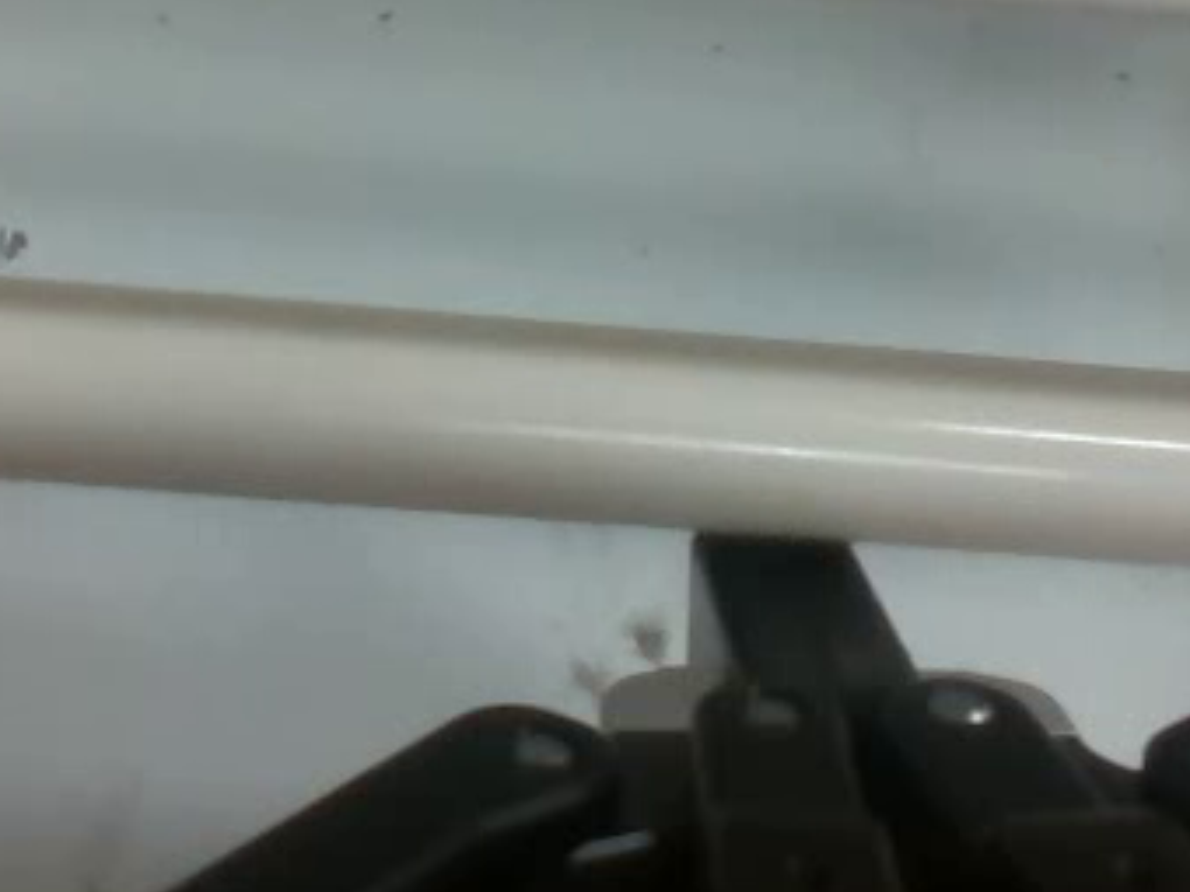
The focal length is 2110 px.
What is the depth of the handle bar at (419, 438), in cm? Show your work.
Physical span: about 1.7 cm
Endpoints: (414, 510), (430, 318)
Span in the image = sqrt((430 - 414)^2 + (510 - 318)^2) = 193 px
Distance = focal length * physical span / span in the image = 2110 * 1.7 / 193 = 18.6 cm
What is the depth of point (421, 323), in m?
0.192
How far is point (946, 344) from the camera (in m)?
0.359
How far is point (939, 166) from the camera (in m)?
0.386
